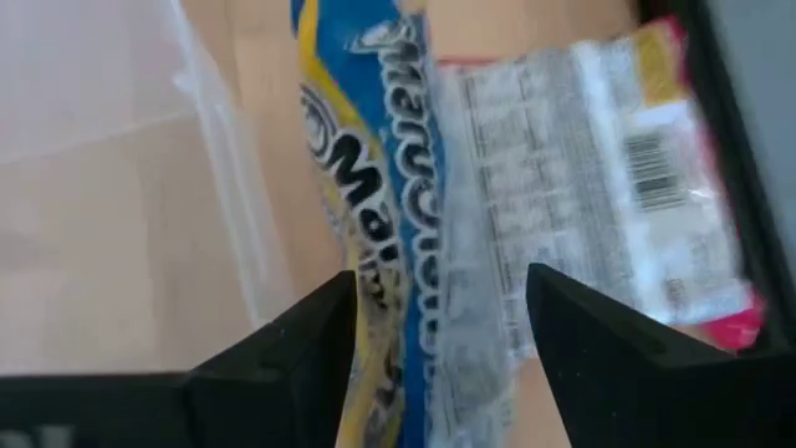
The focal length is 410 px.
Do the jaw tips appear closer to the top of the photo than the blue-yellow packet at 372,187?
No.

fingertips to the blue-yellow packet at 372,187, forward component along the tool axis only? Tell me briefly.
1.1 cm in the pointing direction.

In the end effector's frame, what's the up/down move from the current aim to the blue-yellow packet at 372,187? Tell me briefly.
About 2.6 cm up.

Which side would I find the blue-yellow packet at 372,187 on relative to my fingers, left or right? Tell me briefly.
My answer: left.

